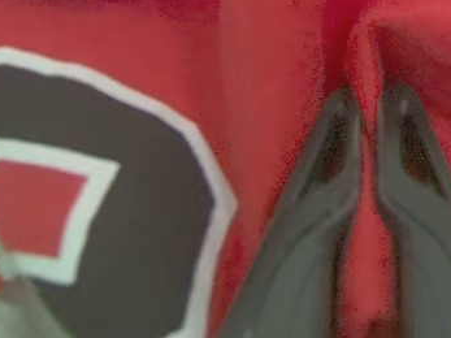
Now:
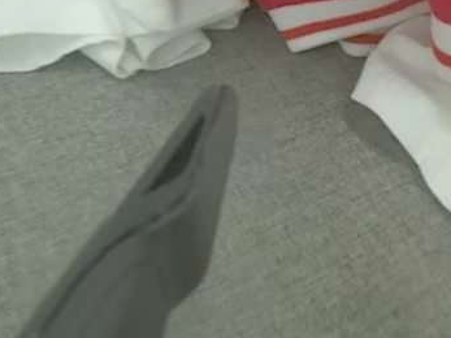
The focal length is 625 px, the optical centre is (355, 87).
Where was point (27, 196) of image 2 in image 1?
out of view
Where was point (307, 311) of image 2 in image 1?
out of view
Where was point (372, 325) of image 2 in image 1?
out of view
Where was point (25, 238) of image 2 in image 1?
out of view
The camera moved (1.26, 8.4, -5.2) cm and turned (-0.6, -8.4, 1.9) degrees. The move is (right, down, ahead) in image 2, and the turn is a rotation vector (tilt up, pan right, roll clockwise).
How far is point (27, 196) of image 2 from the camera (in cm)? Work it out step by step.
Same point in image 1: out of view, so can't triangulate
Depth by eye ≈ 15.2 cm
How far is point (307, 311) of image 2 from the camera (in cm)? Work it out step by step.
Same point in image 1: out of view, so can't triangulate
Depth by eye ≈ 14.5 cm
